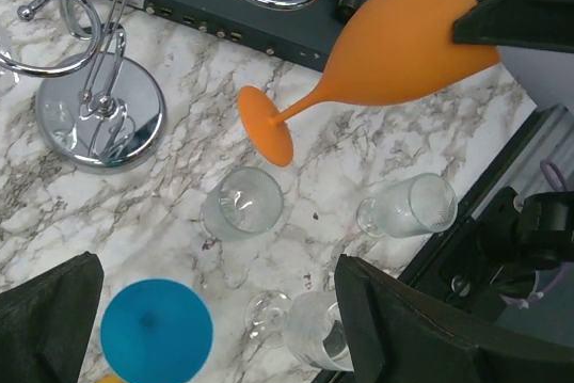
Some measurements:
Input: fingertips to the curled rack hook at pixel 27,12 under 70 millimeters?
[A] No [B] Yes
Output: A
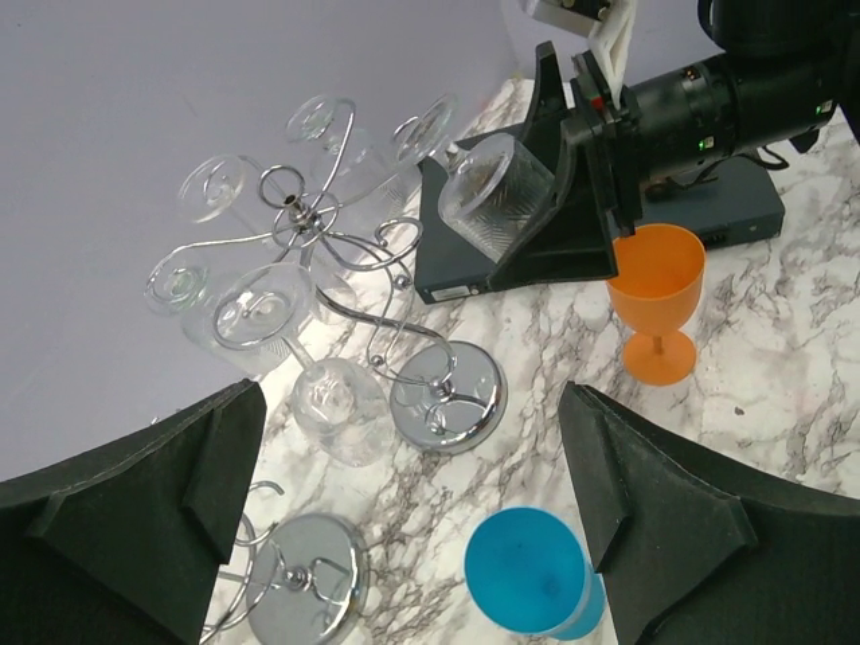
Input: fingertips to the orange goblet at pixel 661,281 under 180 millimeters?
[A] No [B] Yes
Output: A
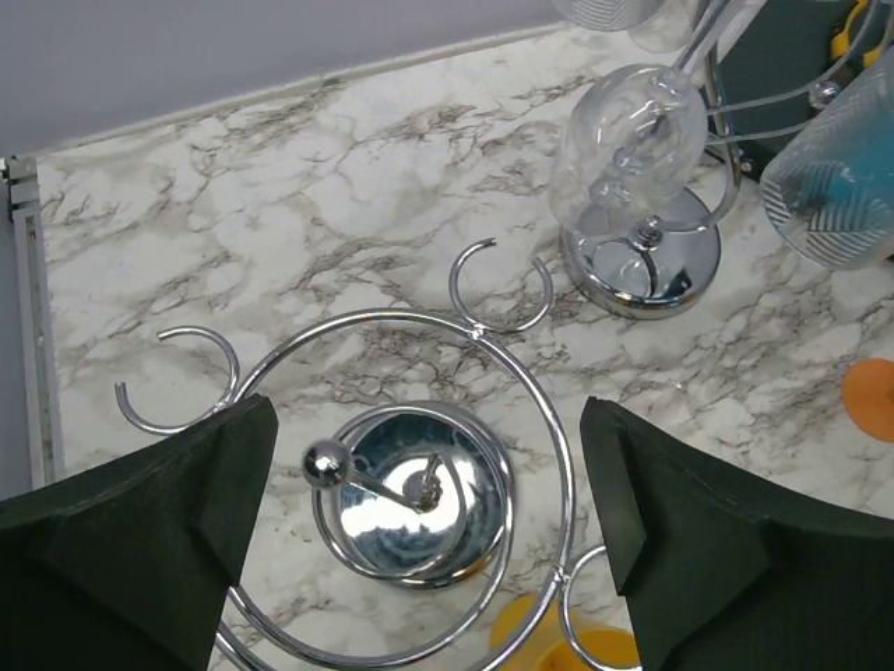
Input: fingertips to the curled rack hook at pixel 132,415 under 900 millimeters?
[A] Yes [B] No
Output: A
